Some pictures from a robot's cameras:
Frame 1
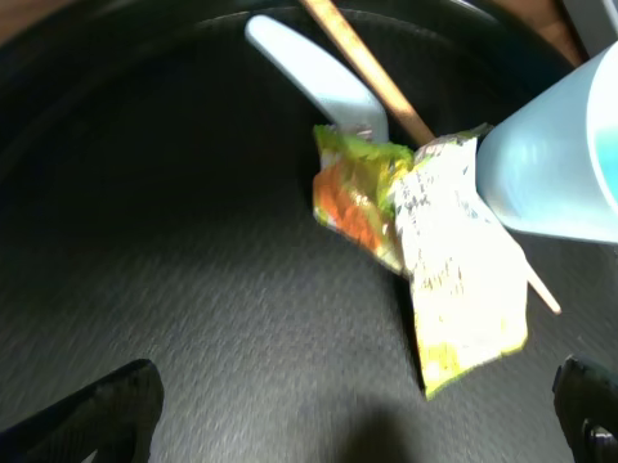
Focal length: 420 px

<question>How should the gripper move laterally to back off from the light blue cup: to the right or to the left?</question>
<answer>Left</answer>
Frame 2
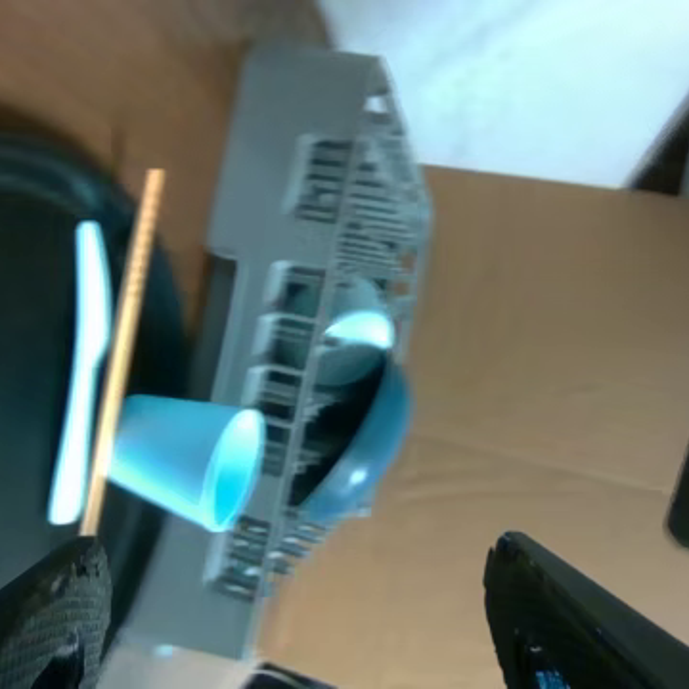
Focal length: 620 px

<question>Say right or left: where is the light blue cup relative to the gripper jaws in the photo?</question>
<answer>Left</answer>
